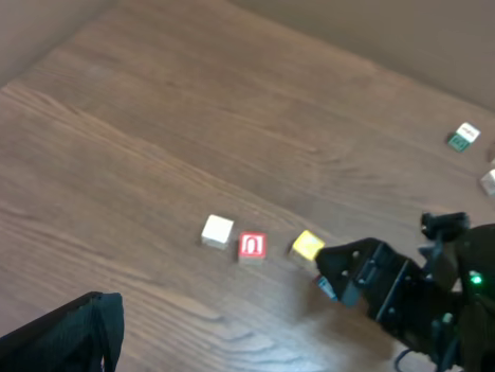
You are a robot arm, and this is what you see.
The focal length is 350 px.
Does the red-marked cube located at column 253, row 240 lie left or right of the jaws? Tell me briefly.
=> Should be left.
what's the side-to-side gap from the fingers to the yellow block located at column 307, row 237
Tell me briefly.
=> About 35 mm right.
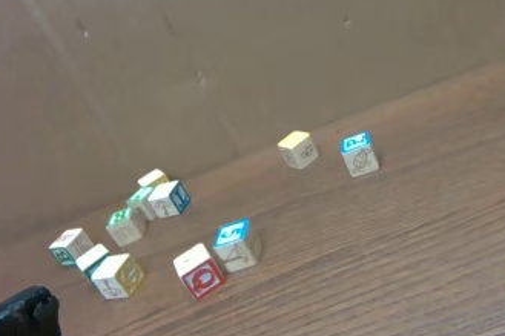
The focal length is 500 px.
Does the white cube located at column 361, row 160 lie left or right of the jaws? Tell me briefly.
=> Should be right.
